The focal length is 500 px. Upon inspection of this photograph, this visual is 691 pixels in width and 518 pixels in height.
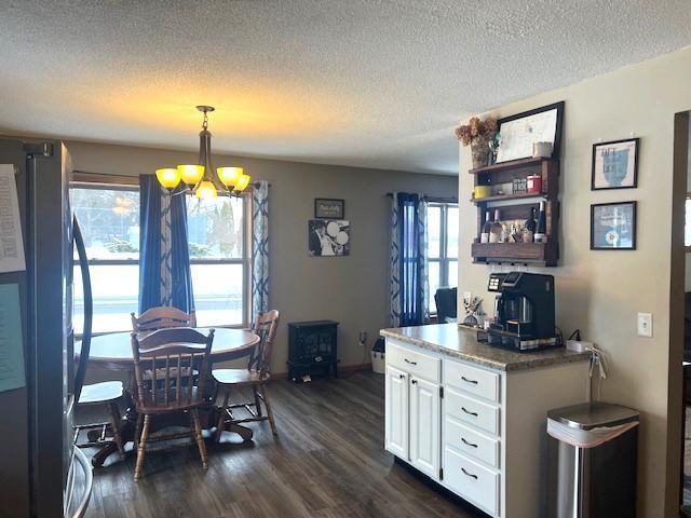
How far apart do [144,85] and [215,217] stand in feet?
8.18

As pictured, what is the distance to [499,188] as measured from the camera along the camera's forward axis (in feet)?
11.0

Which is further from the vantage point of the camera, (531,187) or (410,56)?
(531,187)

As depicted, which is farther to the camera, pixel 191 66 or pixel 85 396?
pixel 85 396

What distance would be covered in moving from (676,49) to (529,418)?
1.91m

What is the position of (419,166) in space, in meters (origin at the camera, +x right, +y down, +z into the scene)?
(0.88, -1.09, 5.98)

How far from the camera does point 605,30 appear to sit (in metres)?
2.19

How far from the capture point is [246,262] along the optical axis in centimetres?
555

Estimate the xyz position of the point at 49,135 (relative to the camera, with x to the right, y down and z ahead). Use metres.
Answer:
(-2.58, -1.08, 4.39)

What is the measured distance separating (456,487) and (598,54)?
2.38 metres

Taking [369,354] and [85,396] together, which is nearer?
[85,396]

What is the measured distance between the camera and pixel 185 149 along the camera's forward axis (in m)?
5.05

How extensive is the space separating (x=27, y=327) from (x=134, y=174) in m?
3.84

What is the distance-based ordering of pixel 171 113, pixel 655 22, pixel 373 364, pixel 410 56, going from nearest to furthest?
1. pixel 655 22
2. pixel 410 56
3. pixel 171 113
4. pixel 373 364

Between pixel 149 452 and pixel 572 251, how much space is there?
3.02m

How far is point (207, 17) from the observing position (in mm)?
2098

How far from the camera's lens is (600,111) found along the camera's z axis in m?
2.75

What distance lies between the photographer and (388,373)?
11.2ft

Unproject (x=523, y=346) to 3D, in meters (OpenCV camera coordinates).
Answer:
(0.95, 0.47, 2.71)

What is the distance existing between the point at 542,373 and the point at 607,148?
1.25 metres

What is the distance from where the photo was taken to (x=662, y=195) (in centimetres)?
245

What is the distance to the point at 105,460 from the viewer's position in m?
3.45

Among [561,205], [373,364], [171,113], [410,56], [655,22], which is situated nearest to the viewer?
[655,22]
